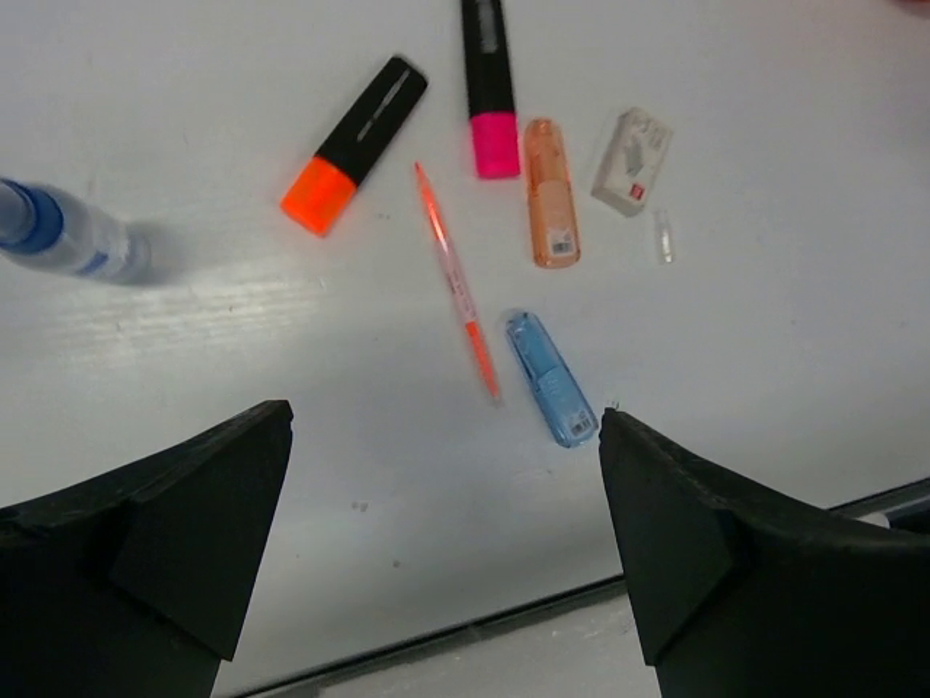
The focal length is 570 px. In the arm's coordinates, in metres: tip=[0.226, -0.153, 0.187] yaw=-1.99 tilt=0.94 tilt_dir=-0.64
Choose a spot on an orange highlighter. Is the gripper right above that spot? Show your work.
Orange highlighter: at (356, 143)
Where the gripper would land: (366, 390)
Gap right in the picture: about -0.010 m
Gap up in the picture: about 0.128 m
Picture right, in the arm's axes = (cos(yaw), sin(yaw)) = (cos(-1.99), sin(-1.99)) = (-0.407, -0.913)
Picture up, in the arm's axes = (-sin(yaw), cos(yaw)) = (0.913, -0.407)
Move = gap right * picture right + gap up * picture up = -0.010 * (-0.407, -0.913) + 0.128 * (0.913, -0.407) = (0.121, -0.043) m
Target = tip + move = (0.226, -0.153) + (0.121, -0.043) = (0.347, -0.196) m
Length of the move = sqrt(0.121^2 + (-0.043)^2) = 0.128 m
Lined up (within 0.02 m)? 0.128 >= 0.02, so no
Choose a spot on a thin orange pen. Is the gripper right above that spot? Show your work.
Thin orange pen: at (457, 281)
Where the gripper would land: (366, 390)
Gap right in the picture: about 0.048 m
Gap up in the picture: about 0.061 m
Picture right, in the arm's axes = (cos(yaw), sin(yaw)) = (cos(-1.99), sin(-1.99)) = (-0.407, -0.913)
Picture up, in the arm's axes = (-sin(yaw), cos(yaw)) = (0.913, -0.407)
Move = gap right * picture right + gap up * picture up = 0.048 * (-0.407, -0.913) + 0.061 * (0.913, -0.407) = (0.036, -0.069) m
Target = tip + move = (0.226, -0.153) + (0.036, -0.069) = (0.262, -0.222) m
Length of the move = sqrt(0.036^2 + (-0.069)^2) = 0.078 m
Lined up (within 0.02 m)? 0.078 >= 0.02, so no
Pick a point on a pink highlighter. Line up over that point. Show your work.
Pink highlighter: at (488, 80)
Where the gripper would land: (366, 390)
Gap right in the picture: about 0.060 m
Gap up in the picture: about 0.169 m
Picture right, in the arm's axes = (cos(yaw), sin(yaw)) = (cos(-1.99), sin(-1.99)) = (-0.407, -0.913)
Picture up, in the arm's axes = (-sin(yaw), cos(yaw)) = (0.913, -0.407)
Move = gap right * picture right + gap up * picture up = 0.060 * (-0.407, -0.913) + 0.169 * (0.913, -0.407) = (0.130, -0.124) m
Target = tip + move = (0.226, -0.153) + (0.130, -0.124) = (0.356, -0.277) m
Length of the move = sqrt(0.130^2 + (-0.124)^2) = 0.180 m
Lined up before moving (within 0.02 m)? 0.180 >= 0.02, so no
